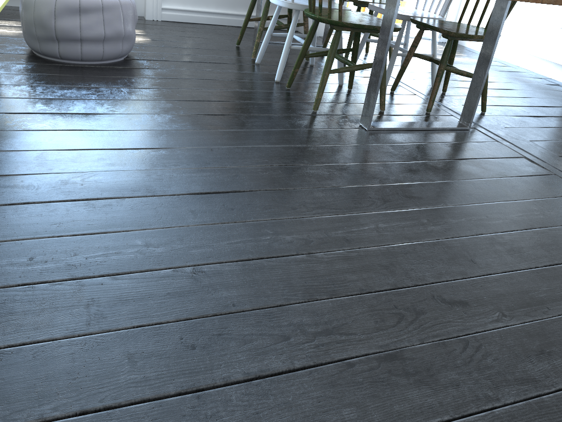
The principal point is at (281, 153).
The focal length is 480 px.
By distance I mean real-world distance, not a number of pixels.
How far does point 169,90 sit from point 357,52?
1.06 meters

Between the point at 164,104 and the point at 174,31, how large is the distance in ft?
5.35

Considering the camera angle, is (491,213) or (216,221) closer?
(216,221)

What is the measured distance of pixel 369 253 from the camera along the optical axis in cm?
135

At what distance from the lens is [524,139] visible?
2452 mm

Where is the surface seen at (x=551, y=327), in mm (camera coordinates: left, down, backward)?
(-656, 421, -1171)

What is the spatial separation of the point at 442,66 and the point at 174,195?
67.8 inches

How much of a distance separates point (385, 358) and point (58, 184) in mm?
1037

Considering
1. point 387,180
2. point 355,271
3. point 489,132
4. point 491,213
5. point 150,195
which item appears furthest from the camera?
point 489,132

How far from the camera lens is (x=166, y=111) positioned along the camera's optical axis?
2117 mm

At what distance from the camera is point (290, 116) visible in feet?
7.51

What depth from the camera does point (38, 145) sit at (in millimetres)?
1660

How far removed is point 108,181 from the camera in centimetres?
150

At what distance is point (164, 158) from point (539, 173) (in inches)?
61.4

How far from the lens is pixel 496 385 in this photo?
3.22 feet

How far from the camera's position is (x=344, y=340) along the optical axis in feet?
3.39

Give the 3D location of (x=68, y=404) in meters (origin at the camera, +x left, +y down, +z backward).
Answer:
(0.36, 0.42, -0.82)

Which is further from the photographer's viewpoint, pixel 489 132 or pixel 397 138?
pixel 489 132

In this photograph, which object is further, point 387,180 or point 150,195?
point 387,180

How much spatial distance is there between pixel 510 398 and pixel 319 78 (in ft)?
7.36

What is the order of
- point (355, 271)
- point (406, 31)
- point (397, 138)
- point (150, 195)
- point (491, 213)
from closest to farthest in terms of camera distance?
point (355, 271), point (150, 195), point (491, 213), point (397, 138), point (406, 31)

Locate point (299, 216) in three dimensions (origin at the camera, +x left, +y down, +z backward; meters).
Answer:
(-0.06, 0.19, -1.47)

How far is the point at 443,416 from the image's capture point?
0.90m
